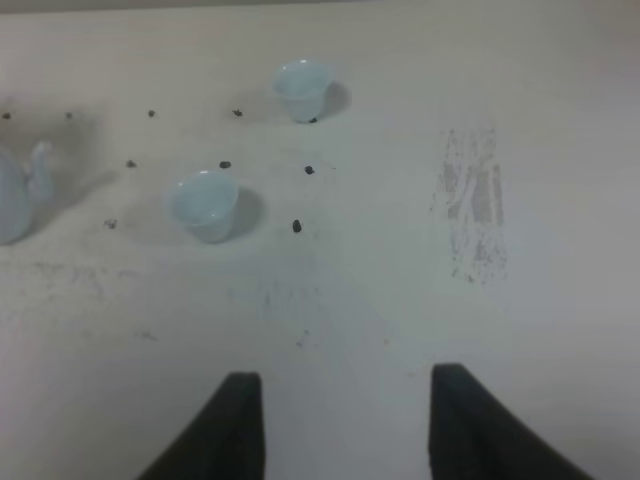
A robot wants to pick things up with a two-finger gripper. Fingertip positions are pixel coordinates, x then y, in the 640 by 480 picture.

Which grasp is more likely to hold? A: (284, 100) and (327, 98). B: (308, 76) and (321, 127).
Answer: B

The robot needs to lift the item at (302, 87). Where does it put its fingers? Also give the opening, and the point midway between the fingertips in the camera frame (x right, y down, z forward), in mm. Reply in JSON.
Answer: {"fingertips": [[264, 108], [346, 95]], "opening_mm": 78, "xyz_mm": [-12, -133, 567]}

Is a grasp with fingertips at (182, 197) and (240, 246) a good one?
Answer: Yes

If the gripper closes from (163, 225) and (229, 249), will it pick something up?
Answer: Yes

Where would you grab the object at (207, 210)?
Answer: [[161, 236], [257, 203]]

